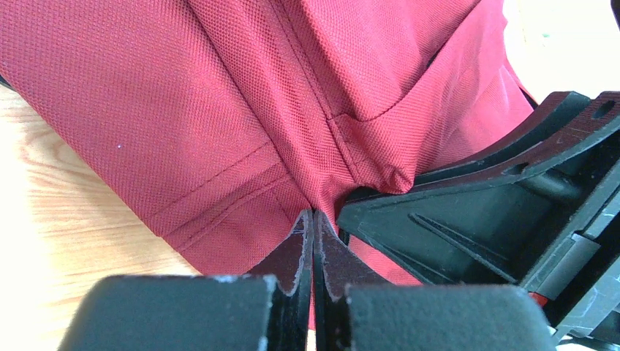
What is the true 3D distance from the surface at (x=516, y=142) to the red fabric at (x=291, y=157)?
A: 54 mm B: 102 mm
B: 102 mm
Distance from the surface at (x=280, y=232) to the surface at (x=384, y=94)?
A: 115 mm B: 168 mm C: 54 mm D: 79 mm
D: 79 mm
What distance separates the surface at (x=545, y=174) from the surface at (x=605, y=129)?
A: 32 mm B: 22 mm
B: 22 mm
Answer this for the image: the surface at (x=280, y=232) closer to the camera than the surface at (x=605, y=129)?
A: Yes B: No
B: No
Depth reading at the surface at (x=19, y=83)?
A: 195 mm B: 102 mm C: 53 mm
B: 102 mm
The surface at (x=357, y=314) is it farther from camera than the red fabric at (x=291, y=157)?
A: No B: Yes
A: No
